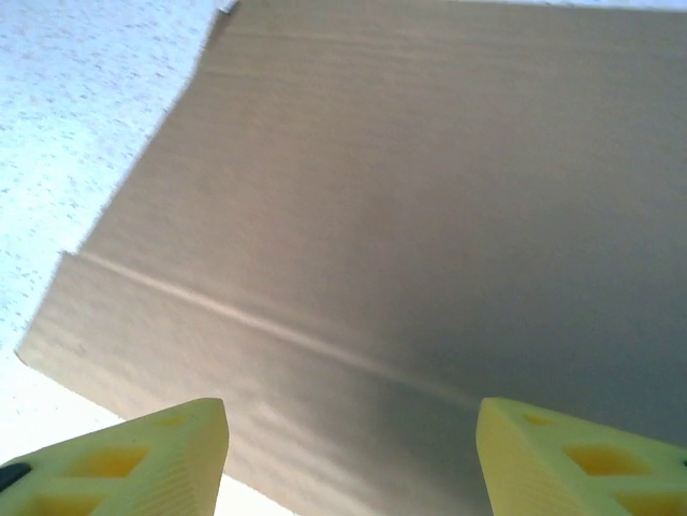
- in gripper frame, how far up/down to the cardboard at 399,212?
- up: 2.2 centimeters
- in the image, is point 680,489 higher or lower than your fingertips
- lower
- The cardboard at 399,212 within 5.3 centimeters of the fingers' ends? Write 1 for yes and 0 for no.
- 0
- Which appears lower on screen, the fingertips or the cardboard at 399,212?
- the fingertips
